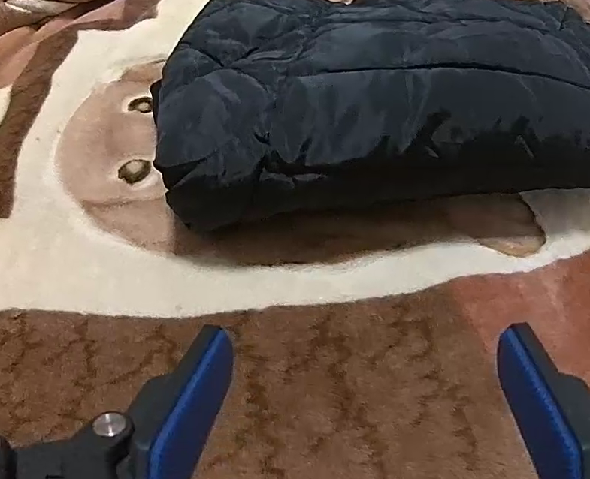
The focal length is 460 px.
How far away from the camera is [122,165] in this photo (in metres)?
0.414

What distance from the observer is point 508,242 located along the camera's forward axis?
36.9 centimetres

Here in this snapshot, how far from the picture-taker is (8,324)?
0.301 meters

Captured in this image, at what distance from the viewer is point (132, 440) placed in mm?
77

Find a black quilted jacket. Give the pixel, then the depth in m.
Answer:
(407, 99), 0.312 m

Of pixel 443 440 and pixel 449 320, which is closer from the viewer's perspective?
pixel 443 440

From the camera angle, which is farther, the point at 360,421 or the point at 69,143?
the point at 69,143

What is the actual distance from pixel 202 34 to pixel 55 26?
1.190 feet

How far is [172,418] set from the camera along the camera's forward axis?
8.3 cm

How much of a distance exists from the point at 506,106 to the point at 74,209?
0.373 m

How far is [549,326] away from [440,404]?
115mm

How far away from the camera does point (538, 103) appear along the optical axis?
0.320 m

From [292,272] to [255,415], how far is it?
0.115m

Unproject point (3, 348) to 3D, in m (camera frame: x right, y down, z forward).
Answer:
(-0.218, 0.083, 0.286)

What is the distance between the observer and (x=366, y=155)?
30.8 centimetres

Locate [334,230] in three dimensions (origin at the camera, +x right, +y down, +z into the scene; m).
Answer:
(0.032, -0.007, 0.370)

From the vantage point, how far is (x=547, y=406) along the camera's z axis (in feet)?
0.255

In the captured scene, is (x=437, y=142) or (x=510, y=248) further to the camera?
(x=510, y=248)
